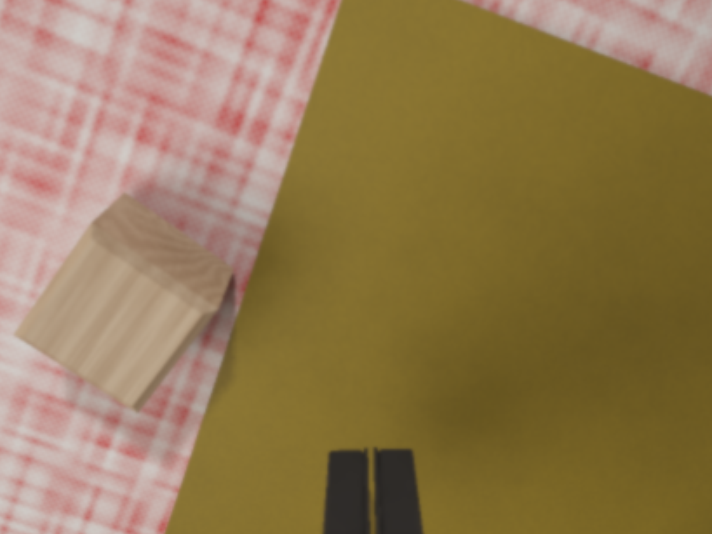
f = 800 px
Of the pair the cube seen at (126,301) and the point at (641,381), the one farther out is the point at (641,381).
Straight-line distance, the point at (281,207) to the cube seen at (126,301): 3 centimeters.
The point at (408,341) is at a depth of 12 centimeters.
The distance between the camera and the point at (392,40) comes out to 11 centimeters.
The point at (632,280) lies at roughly 12 centimeters from the camera.
